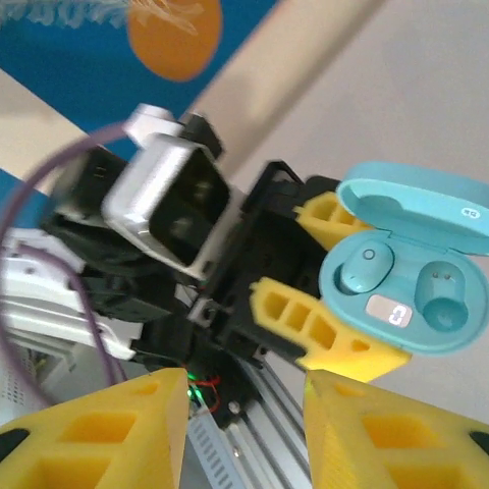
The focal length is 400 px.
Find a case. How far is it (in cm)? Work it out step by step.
Position in the image: (401, 280)
Edges: (387, 342), (443, 173)
Size in pixels = sqrt((443 - 387)^2 + (342 - 173)^2) = 178 px
Real size: about 5.9 cm
Depth = focal length * real size / size in pixels = 400 * 5.9 / 178 = 13.3 cm
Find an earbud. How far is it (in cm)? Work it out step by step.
Position in the image: (366, 269)
Edges: (346, 290), (387, 246)
Size in pixels = sqrt((387 - 346)^2 + (290 - 246)^2) = 60 px
Real size: about 2.2 cm
Depth = focal length * real size / size in pixels = 400 * 2.2 / 60 = 14.7 cm
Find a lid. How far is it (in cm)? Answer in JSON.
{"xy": [438, 208], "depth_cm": 12.6}
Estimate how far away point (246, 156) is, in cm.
79.0
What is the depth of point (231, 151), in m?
0.79
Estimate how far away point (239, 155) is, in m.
0.81
